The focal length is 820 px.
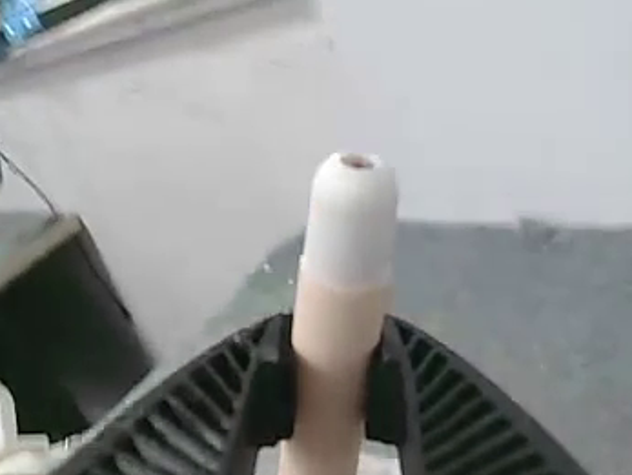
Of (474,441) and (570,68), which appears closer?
(474,441)

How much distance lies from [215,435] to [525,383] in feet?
1.32

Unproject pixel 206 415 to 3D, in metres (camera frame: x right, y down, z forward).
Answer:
(-0.013, 0.022, 0.106)

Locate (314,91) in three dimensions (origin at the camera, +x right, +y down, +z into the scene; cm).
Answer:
(-0.2, -13.3, 74.2)

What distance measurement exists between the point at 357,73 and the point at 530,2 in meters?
0.20

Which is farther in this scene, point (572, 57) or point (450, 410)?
point (572, 57)

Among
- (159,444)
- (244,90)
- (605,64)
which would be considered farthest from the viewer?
(244,90)

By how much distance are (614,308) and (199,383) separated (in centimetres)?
42.3

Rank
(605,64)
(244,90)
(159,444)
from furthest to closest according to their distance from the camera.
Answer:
(244,90)
(605,64)
(159,444)

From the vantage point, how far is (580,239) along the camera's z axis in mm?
557

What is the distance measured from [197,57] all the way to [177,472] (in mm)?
769

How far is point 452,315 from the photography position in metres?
0.56

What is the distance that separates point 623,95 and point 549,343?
0.17 m

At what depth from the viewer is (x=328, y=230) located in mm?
115

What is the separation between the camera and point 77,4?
0.98 m

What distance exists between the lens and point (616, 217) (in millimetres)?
582

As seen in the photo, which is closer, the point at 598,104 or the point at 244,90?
the point at 598,104

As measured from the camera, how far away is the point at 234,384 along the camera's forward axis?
4.54 inches

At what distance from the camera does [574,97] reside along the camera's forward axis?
21.57 inches

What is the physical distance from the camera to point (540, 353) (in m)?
0.49

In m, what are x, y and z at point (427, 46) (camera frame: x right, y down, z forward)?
(0.084, -0.146, 0.612)

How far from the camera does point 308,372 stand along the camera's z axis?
0.410ft

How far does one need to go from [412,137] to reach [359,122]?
0.06 metres
